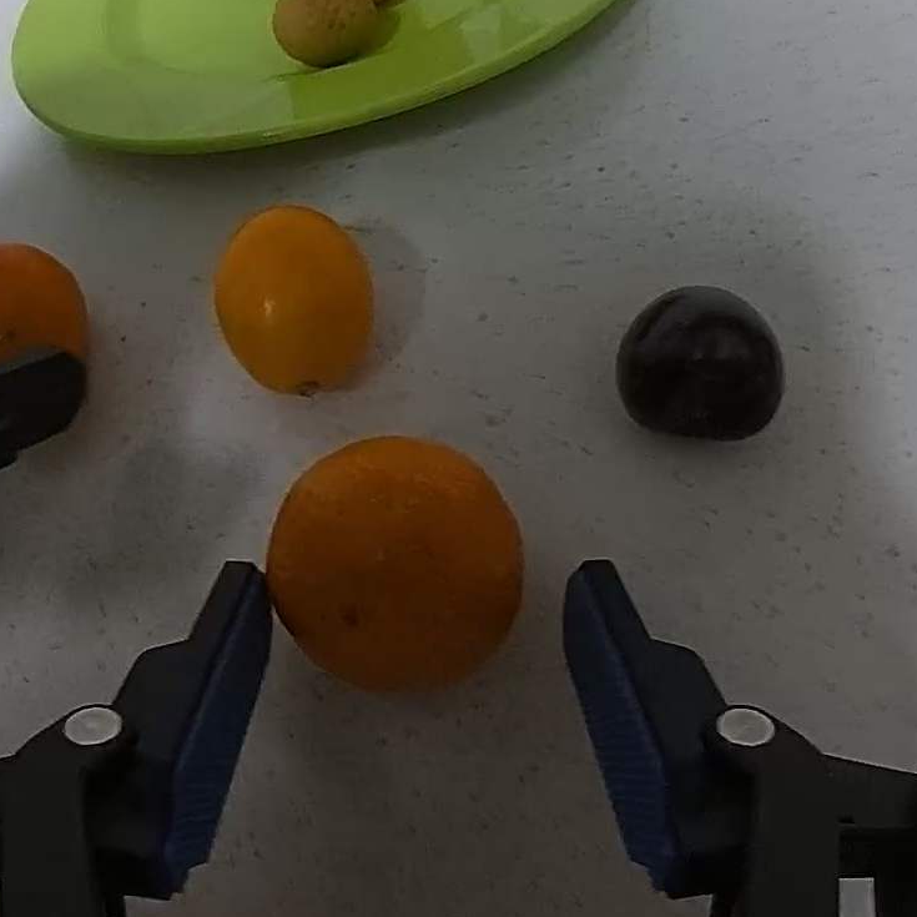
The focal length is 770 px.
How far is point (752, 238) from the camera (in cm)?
15.7
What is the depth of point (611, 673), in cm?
8.9
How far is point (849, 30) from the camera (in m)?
0.188
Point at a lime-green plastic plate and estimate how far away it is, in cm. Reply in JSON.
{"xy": [145, 41], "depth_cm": 22.5}
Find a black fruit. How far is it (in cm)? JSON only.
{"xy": [700, 367], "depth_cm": 12.0}
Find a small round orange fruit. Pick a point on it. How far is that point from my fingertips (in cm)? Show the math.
Where the fingertips would meet: at (422, 581), depth ≈ 12.9 cm
Small round orange fruit: at (394, 548), depth ≈ 10.2 cm
Ahead = object depth - fingertip depth = 10.2 - 12.9 = -2.7 cm
Right of the fingertips ≈ -0.4 cm
Down from the fingertips ≈ -1.2 cm
Total distance = √(ahead² + right² + down²) = √((-2.7)² + (-0.4)² + (-1.2)²) = 3.0 cm
